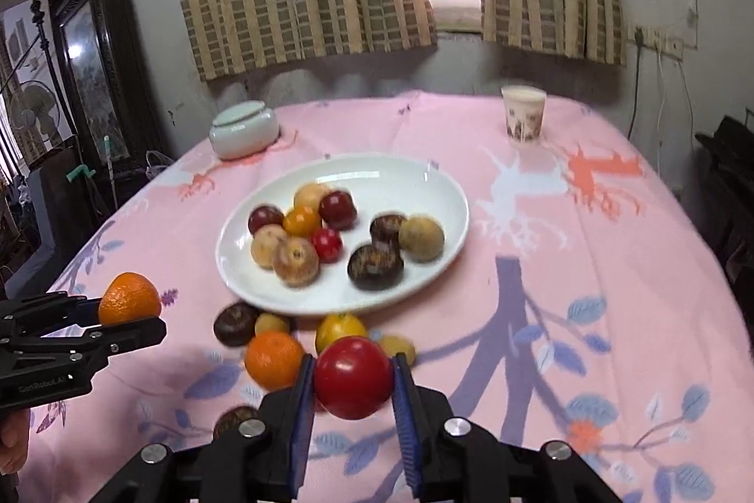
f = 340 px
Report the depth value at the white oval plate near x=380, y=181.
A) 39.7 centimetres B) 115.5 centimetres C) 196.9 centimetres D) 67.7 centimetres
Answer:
A
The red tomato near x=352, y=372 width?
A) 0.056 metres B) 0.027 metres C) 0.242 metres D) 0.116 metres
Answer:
B
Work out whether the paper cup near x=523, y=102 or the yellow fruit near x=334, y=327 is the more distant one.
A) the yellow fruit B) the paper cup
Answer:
B
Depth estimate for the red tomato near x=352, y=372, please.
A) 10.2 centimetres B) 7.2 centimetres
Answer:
A
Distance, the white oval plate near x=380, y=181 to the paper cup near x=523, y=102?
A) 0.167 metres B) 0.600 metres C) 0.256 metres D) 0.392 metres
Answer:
C
